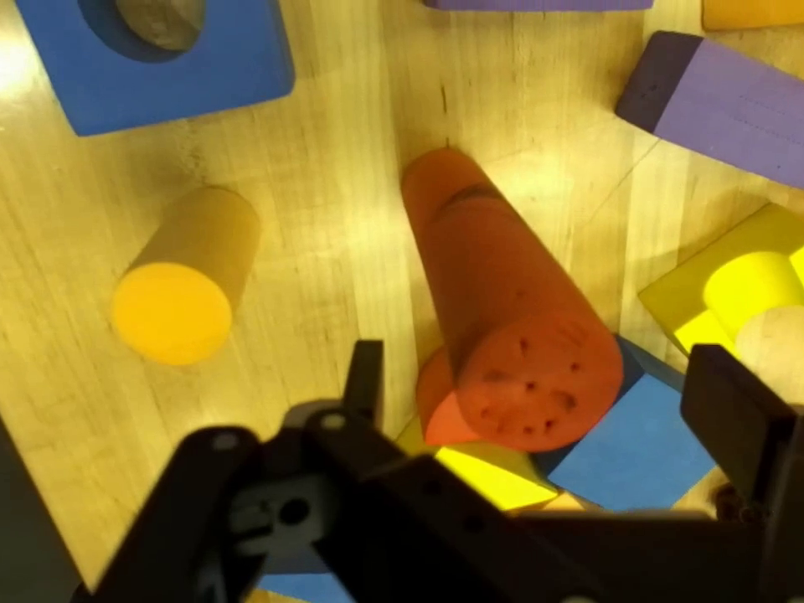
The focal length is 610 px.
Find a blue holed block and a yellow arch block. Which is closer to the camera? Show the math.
Blue holed block: pixel (129, 85), depth: about 20.0 cm
Yellow arch block: pixel (773, 266), depth: about 27.4 cm
Comparison: 20.0 < 27.4
Closer to the camera: blue holed block
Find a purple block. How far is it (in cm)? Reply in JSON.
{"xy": [706, 97], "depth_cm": 22.6}
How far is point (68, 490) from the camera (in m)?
0.319
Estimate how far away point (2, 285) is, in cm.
26.5
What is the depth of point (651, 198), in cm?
28.4
